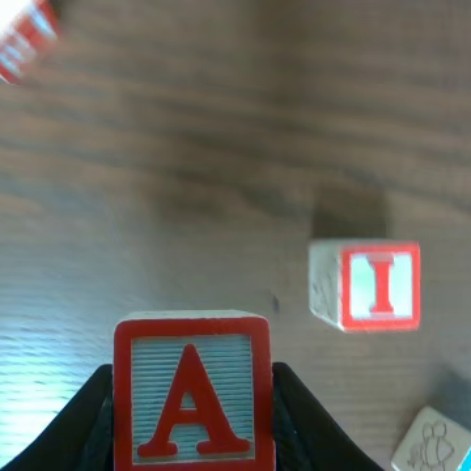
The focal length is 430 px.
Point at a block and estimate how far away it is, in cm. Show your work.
Position in the image: (191, 353)
Endpoints: (114, 391), (271, 391)
Size in pixels = 271 - 114 = 157 px
Real size ≈ 2.9 cm
Distance from the camera = focal length · real size / size in pixels = 430 · 2.9 / 157 = 7.9 cm
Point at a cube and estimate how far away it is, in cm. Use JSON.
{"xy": [5, 30], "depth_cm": 13.7}
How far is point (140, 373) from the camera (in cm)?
7.6
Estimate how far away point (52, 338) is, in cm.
16.9
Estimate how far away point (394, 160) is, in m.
0.18
